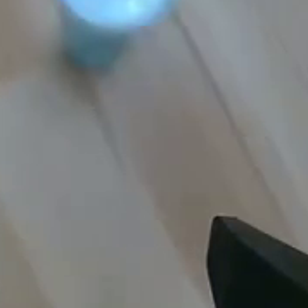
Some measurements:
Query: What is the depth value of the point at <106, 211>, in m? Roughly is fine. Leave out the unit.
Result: 0.18
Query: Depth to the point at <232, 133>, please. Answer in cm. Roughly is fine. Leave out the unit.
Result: 19
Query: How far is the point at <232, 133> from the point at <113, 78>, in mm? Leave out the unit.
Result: 43
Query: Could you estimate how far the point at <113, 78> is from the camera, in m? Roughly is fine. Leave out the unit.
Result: 0.18
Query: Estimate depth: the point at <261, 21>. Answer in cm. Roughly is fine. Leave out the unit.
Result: 19
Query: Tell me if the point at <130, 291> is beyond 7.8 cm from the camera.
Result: Yes
